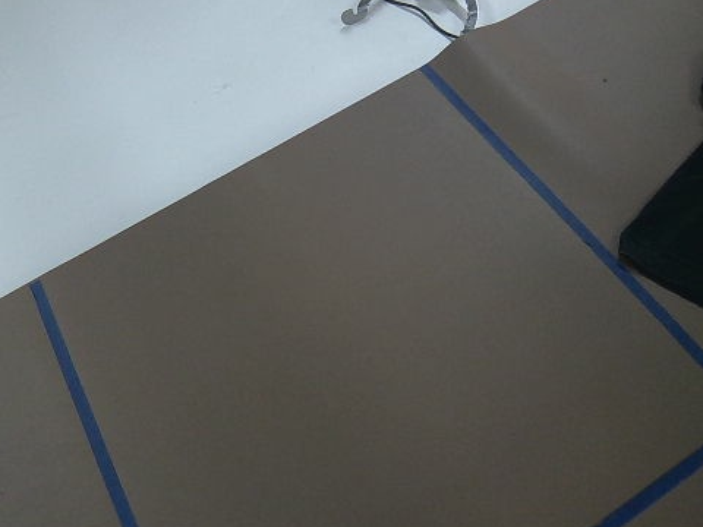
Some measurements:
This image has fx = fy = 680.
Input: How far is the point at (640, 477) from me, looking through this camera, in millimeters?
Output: 459
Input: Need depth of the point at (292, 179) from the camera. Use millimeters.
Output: 600
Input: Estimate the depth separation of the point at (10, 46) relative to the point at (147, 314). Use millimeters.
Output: 321
